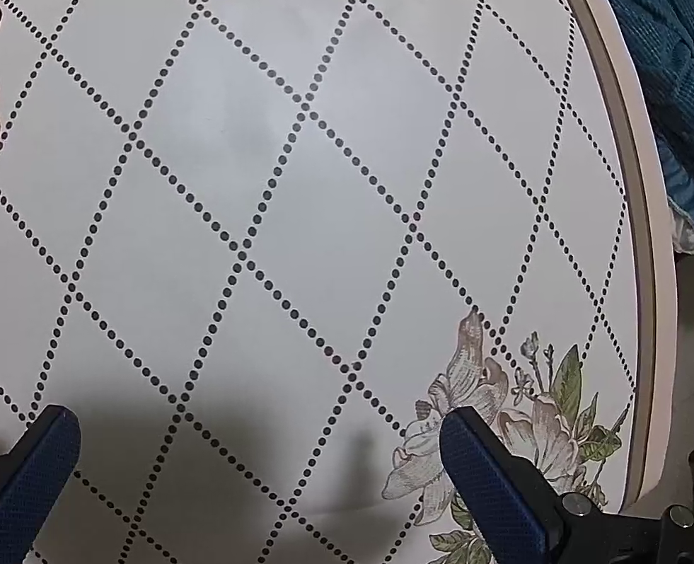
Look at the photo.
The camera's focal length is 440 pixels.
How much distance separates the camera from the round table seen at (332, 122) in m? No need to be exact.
0.17 m
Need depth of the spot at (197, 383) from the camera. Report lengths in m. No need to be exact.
0.16 m
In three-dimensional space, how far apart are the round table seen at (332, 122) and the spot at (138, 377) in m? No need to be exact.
0.13 m
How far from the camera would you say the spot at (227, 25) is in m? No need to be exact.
0.16 m
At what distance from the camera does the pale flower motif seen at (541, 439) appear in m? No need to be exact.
0.20 m
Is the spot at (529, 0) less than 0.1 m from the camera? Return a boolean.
false
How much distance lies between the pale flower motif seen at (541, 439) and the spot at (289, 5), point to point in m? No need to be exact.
0.24 m
